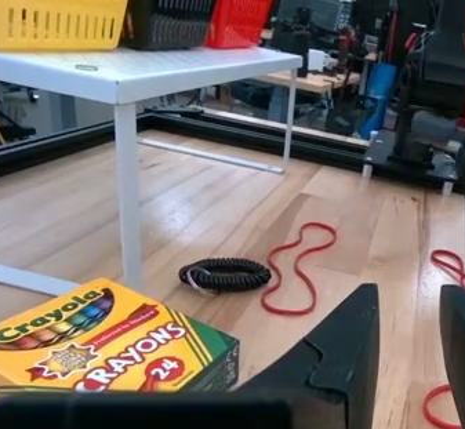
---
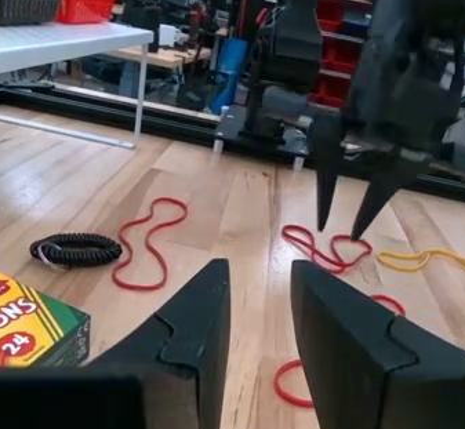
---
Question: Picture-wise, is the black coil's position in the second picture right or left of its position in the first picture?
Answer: left

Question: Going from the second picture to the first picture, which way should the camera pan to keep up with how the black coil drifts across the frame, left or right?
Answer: right

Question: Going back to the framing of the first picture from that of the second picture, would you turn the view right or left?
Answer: left

